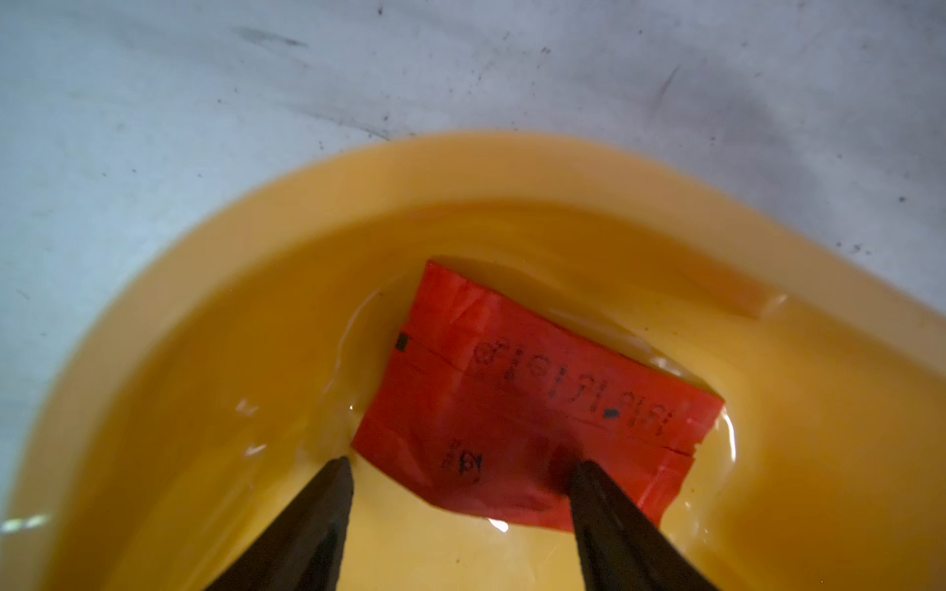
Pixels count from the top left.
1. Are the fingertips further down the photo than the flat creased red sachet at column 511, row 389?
yes
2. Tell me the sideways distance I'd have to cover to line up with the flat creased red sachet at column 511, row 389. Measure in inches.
right by 0.5 in
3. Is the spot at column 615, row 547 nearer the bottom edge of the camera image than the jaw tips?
yes
